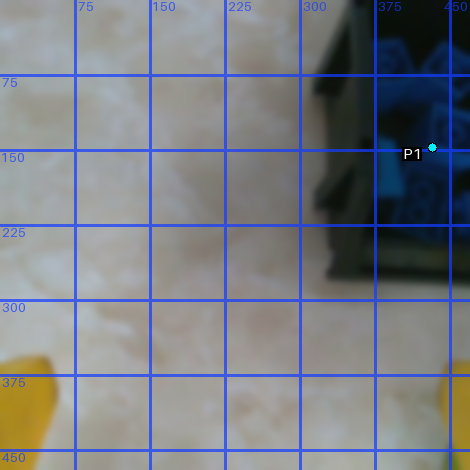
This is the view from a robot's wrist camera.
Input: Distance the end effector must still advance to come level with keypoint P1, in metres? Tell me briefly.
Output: 0.162 m along the approach axis.
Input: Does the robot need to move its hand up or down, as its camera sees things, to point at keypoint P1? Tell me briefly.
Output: Up, in its own frame.
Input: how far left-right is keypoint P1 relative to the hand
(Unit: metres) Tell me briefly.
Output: From here, 0.111 m right.
